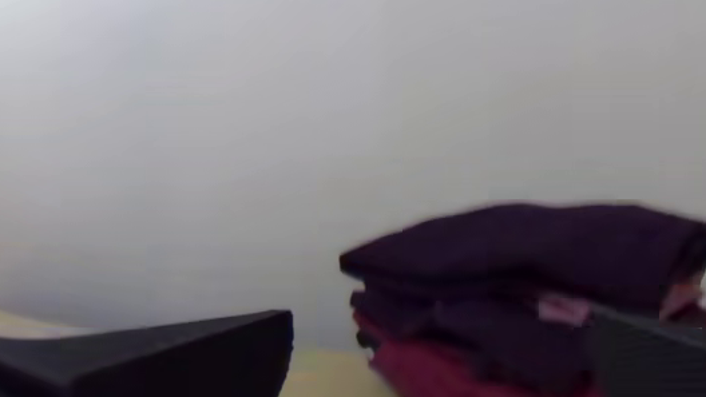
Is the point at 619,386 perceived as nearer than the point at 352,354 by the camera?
Yes

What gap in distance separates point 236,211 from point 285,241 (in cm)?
8.6

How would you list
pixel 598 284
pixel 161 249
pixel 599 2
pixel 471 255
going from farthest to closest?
pixel 161 249
pixel 599 2
pixel 471 255
pixel 598 284

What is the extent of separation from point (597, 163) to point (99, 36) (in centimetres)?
83.6

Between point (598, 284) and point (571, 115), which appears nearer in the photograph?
point (598, 284)

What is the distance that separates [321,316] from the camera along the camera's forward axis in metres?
0.641

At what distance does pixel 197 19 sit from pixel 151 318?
1.551ft

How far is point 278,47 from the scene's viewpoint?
2.082 feet

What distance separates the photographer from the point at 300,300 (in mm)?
646

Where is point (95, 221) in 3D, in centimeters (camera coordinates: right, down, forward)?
(-44.5, 3.6, 69.7)

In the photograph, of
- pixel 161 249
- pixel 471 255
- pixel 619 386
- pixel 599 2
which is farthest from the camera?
pixel 161 249

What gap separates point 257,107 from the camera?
0.643 metres

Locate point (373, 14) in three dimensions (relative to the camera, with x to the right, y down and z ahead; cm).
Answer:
(2.1, -25.9, 61.2)

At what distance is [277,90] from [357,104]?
119mm

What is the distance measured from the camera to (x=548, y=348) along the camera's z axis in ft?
0.818

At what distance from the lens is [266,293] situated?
653mm

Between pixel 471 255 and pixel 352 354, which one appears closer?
pixel 471 255

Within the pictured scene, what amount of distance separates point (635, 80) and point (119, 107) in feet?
2.641

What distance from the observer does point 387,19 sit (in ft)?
2.001

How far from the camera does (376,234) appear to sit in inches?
24.65

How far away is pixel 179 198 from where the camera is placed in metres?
0.669

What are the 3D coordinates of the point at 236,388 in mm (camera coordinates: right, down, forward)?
(-24, 36, 81)

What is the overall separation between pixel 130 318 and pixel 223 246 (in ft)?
0.752
